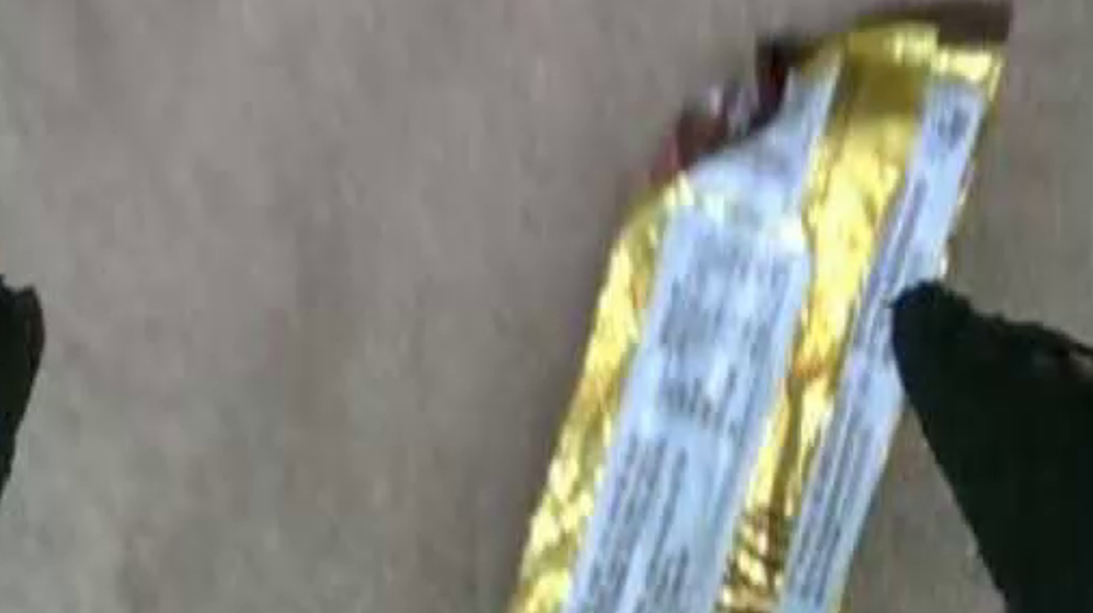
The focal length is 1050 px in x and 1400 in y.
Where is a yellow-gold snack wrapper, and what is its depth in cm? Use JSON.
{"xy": [735, 404], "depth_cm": 23.3}
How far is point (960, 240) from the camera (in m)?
0.248
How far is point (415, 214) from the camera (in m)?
0.283
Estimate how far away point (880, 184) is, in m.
0.231
